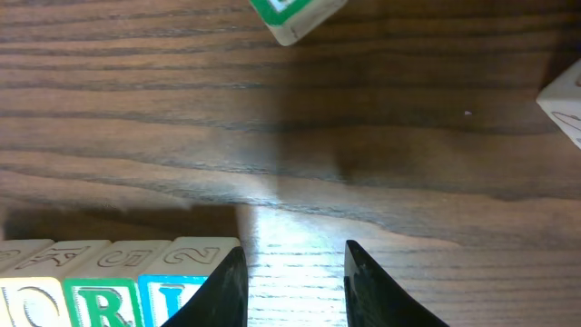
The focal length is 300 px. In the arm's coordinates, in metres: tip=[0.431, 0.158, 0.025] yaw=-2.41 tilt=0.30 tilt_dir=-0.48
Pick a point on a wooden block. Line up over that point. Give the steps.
Wooden block: pixel (180, 269)
Spot straight below the gripper: (295, 231)
Error right in the picture ≈ -0.040 m
Error up in the picture ≈ -0.006 m
Picture right, in the arm's axes = (cos(yaw), sin(yaw)) = (cos(-2.41), sin(-2.41)) = (-0.744, -0.668)
Picture up, in the arm's axes = (-sin(yaw), cos(yaw)) = (0.668, -0.744)
Move = error right · picture right + error up · picture up = -0.040 · (-0.744, -0.668) + (-0.006) · (0.668, -0.744) = (0.026, 0.031) m
Goal = tip + move = (0.431, 0.158) + (0.026, 0.031) = (0.457, 0.189) m
Distance to move = √(0.026² + 0.031²) = 0.040 m
Lined up before the move (within 0.02 m)? 0.040 ≥ 0.02, so no
